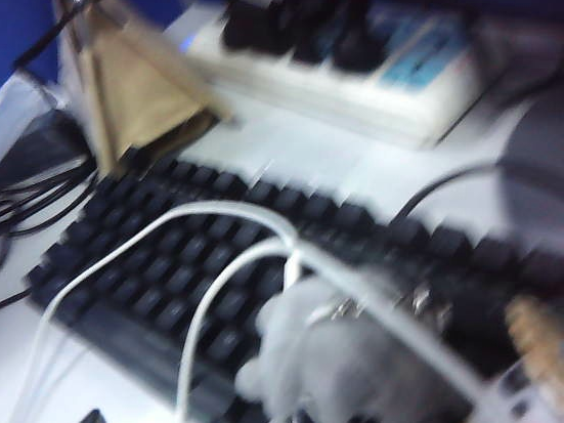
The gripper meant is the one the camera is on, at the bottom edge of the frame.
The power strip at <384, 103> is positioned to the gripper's right.
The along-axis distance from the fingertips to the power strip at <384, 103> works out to 24.3 cm.
